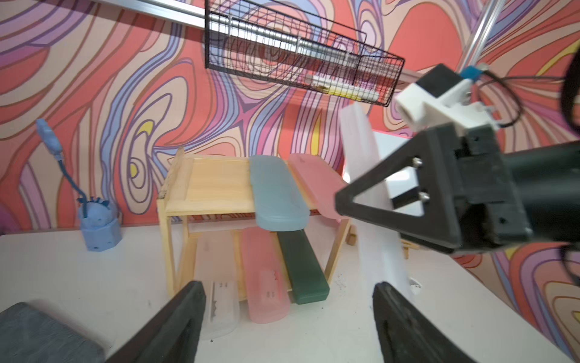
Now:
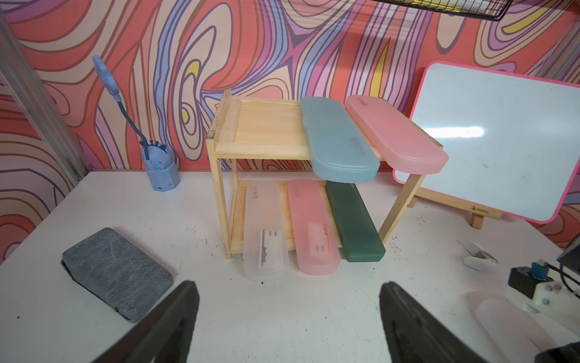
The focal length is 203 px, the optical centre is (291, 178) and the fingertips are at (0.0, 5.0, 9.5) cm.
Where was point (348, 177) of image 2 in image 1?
[286, 226]
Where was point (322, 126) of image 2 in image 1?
[266, 182]
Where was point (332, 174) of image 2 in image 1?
[273, 225]
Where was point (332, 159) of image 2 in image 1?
[272, 212]
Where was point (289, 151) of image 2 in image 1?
[237, 205]
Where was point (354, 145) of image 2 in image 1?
[291, 199]
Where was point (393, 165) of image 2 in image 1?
[324, 214]
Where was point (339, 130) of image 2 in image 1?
[279, 186]
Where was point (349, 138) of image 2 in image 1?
[287, 194]
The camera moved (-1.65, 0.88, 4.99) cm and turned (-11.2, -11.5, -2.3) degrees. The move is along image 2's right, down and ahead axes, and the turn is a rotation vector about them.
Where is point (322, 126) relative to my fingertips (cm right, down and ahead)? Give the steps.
Match in image 1: (266, 182)
Lens distortion: small, but non-square pixels can throw off triangulation
Estimated depth ≈ 27.9 cm
Right of the camera ≈ 4.3 cm
Down from the camera ≈ -6.7 cm
From the fingertips = (right, down, depth) - fingertips = (4.3, -6.7, 27.9) - (0.0, 5.0, 9.5) = (4.3, -11.7, 18.4) cm
Between the fingers? no
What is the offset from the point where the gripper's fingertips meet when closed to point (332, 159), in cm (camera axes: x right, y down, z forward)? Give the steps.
Match in image 1: (272, 212)
Lens distortion: small
Without the rotation = (272, 212) rotated by (11.2, 11.5, 2.3) degrees = (312, 172)
Parallax in x = 312 - 332 = -20 px
Pixels from centre = 312 - 291 = 21 px
Depth = (focal length · move right - pixels from centre · move ahead) / parallax = (203 · (-1.65) - 21 · 4.99) / (-20) = (-334.95 - 104.79) / (-20) = -439.74 / (-20) = 22.0 cm
Right of the camera = (x - centre x) · depth / focal length = (332 - 291) · 22.0 / 203 = 4.4 cm
Down from the camera = (y - centre y) · depth / focal length = (159 - 178) · 22.0 / 203 = -2.1 cm
From the fingertips = (right, down, depth) - fingertips = (4.4, -2.1, 22.0) - (0.0, 5.0, 9.5) = (4.4, -7.1, 12.5) cm
Between the fingers? no
